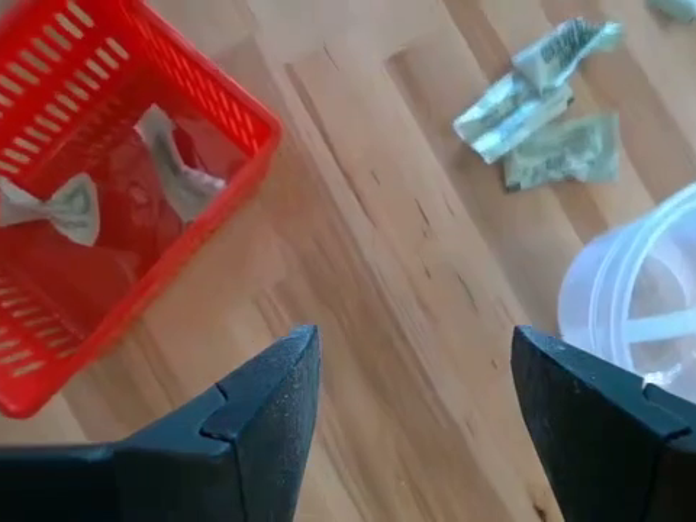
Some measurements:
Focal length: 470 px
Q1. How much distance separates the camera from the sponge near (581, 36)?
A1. Sponge not found.

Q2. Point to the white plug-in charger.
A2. No white plug-in charger in view.

Q3. Locate the basket and estimate the distance from the camera (centimetres).
A3. (65, 189), 22.9 cm

